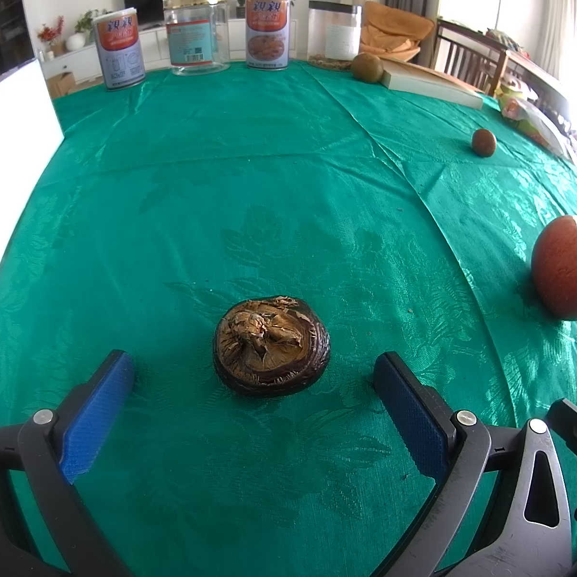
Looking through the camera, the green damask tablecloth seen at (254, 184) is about 181 mm away.
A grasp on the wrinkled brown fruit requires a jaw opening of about 40 mm.
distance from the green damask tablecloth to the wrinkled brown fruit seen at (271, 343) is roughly 118 mm
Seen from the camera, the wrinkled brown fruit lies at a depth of 93 mm.
